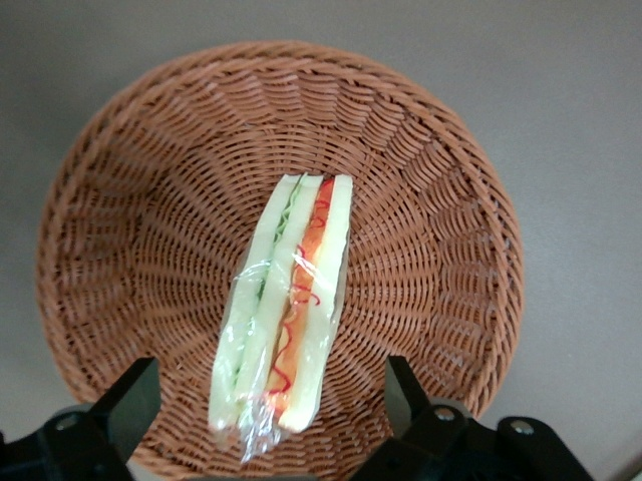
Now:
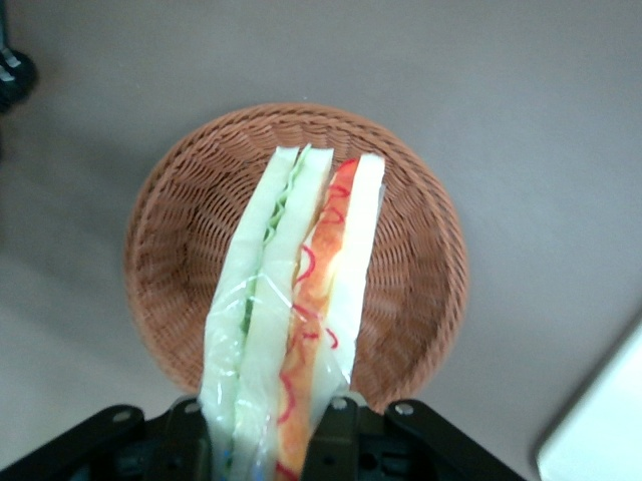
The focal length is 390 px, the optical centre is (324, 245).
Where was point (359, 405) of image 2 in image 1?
on the gripper
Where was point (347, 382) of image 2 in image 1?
moved
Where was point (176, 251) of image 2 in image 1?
[126, 222]
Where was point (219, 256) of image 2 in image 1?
[184, 240]
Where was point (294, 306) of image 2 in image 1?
moved
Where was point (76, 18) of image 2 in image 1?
out of view
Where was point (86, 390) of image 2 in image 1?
out of view
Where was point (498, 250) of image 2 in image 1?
[545, 302]
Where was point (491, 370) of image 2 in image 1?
hidden
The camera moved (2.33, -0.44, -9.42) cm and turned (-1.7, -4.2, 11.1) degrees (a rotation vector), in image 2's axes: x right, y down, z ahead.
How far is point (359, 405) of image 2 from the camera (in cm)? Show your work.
Match in image 1: it moves with the camera, so can't triangulate
Depth by eye ≈ 11.8 cm
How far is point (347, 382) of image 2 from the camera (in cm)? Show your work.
Match in image 1: it moved, so can't triangulate
Depth by eye ≈ 11.5 cm
